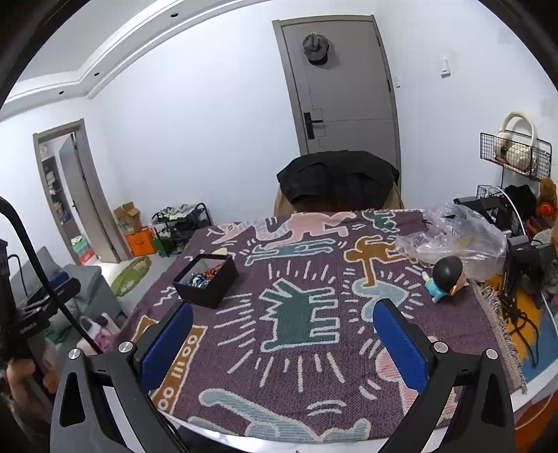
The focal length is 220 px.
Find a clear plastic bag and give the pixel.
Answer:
[457, 240]

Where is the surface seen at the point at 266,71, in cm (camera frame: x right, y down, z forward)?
(-13.3, -139.9, 137.6)

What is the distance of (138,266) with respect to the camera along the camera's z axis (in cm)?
218.7

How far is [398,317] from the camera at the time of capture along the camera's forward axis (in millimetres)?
86

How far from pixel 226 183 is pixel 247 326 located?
5.881 ft

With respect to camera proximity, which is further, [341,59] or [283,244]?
[341,59]

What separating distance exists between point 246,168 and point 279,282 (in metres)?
1.61

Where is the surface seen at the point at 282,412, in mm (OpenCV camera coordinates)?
(0, 230, 218)

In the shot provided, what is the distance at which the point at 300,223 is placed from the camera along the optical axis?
677 millimetres

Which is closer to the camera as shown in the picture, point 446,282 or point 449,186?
point 446,282

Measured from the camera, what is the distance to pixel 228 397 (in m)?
0.25

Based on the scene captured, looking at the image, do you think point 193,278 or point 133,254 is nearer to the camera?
point 193,278

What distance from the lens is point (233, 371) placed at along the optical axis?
0.29 meters

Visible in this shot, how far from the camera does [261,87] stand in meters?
1.46

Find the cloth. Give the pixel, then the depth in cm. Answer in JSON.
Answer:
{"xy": [314, 348], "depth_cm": 30.1}

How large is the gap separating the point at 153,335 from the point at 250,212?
205.2 cm

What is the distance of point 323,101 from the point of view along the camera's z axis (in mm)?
1463

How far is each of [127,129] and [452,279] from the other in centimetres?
277.8

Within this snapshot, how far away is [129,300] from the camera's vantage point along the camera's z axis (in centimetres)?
162.7

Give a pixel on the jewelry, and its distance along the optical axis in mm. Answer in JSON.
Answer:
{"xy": [202, 277], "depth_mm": 473}
